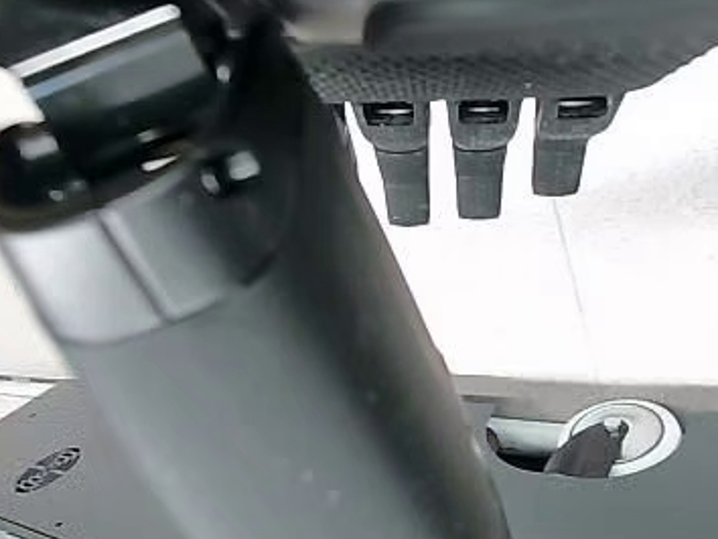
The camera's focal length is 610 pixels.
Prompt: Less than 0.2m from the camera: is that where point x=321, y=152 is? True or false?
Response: true

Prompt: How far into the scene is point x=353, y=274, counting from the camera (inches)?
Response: roughly 2.7in

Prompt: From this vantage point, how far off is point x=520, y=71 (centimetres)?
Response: roughly 8.3cm

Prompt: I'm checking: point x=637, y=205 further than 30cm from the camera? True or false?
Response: true

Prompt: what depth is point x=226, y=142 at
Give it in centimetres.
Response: roughly 5.6cm

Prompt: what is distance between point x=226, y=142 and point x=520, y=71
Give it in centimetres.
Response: roughly 4.6cm

